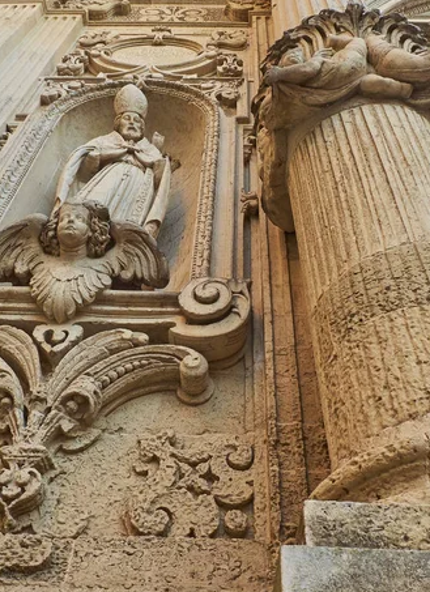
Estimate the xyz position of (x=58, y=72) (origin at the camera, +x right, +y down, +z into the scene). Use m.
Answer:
(-1.53, -2.18, 6.60)

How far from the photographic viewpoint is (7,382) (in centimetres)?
290

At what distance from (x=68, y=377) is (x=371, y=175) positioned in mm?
1516

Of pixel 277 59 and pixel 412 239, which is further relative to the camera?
pixel 277 59

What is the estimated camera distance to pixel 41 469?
2.61 meters

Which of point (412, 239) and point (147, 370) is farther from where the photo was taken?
point (147, 370)

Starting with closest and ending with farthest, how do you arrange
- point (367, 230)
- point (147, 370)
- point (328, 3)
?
1. point (367, 230)
2. point (147, 370)
3. point (328, 3)

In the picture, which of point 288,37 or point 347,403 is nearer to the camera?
point 347,403

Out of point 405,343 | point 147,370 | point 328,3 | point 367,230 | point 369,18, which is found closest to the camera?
point 405,343

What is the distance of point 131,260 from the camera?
3620mm

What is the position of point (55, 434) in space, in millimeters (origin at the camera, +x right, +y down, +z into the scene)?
(-636, 552, 2747)

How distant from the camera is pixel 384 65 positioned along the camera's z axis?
3229 mm

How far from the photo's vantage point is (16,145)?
511 cm

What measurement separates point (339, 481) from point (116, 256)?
2082mm

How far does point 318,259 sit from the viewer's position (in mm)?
2700

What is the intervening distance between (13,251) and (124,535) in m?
1.81

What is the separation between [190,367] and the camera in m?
2.96

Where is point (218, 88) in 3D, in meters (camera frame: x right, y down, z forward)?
(0.04, -1.91, 6.20)

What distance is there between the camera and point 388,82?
3.15 meters

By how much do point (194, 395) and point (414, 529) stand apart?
1585 millimetres

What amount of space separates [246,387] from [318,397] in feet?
1.21

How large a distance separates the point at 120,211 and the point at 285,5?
229 cm

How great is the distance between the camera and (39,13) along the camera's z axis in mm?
7666
